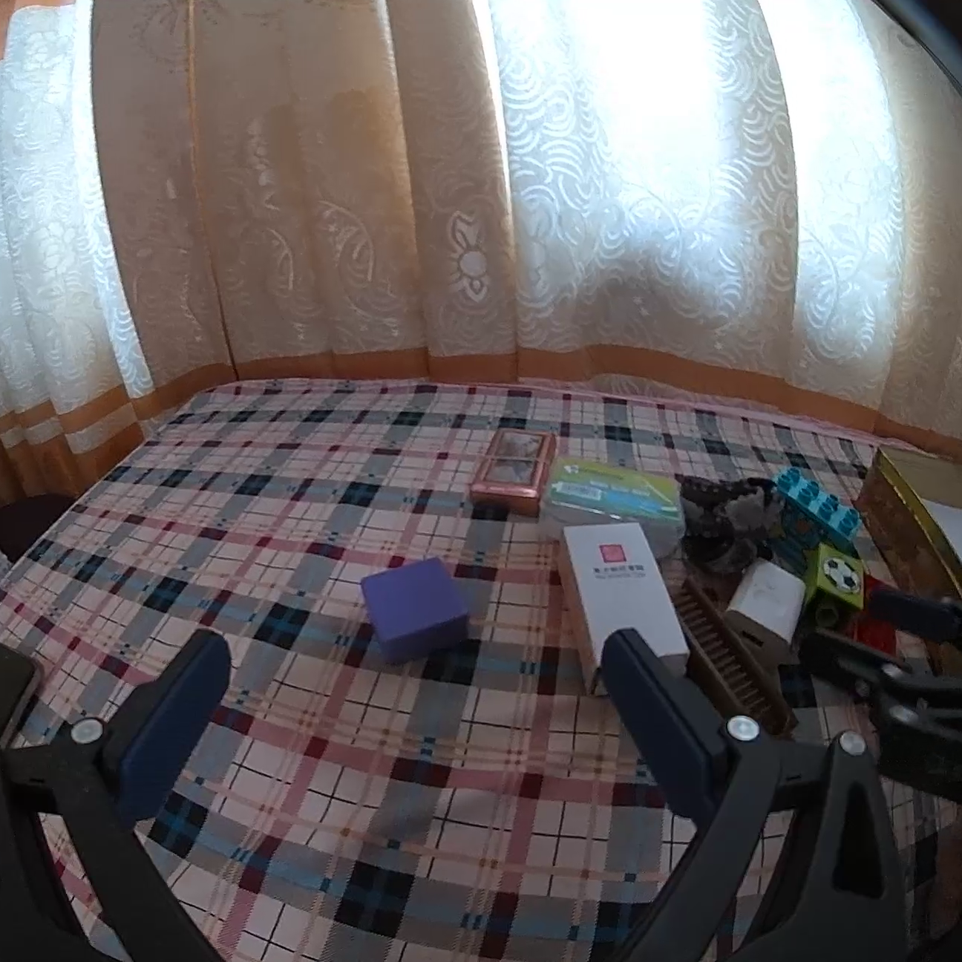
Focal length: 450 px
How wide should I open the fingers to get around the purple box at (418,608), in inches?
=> Best guess: 1.6 inches.
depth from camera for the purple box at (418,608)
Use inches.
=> Roughly 7.4 inches from the viewpoint.
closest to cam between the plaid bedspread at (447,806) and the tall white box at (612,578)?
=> I'd say the plaid bedspread.
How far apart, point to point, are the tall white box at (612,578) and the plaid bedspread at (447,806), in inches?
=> Estimated: 4.4 inches.
